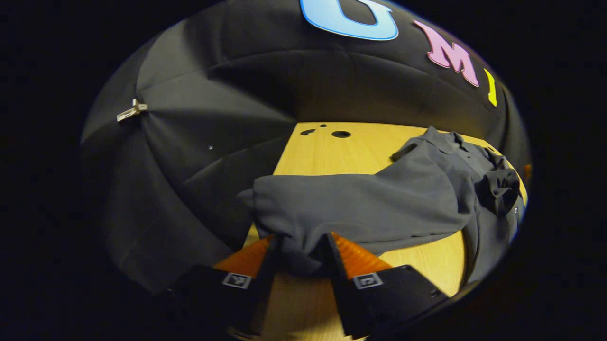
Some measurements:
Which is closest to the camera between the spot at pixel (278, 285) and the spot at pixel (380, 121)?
the spot at pixel (278, 285)
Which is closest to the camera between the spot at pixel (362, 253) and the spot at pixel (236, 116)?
the spot at pixel (362, 253)
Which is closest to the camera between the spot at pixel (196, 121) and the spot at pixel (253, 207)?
the spot at pixel (253, 207)
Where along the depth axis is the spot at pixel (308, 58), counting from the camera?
28.4 centimetres
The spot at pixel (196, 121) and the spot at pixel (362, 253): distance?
47.8 centimetres
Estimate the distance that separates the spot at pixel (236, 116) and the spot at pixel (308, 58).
27.4 centimetres
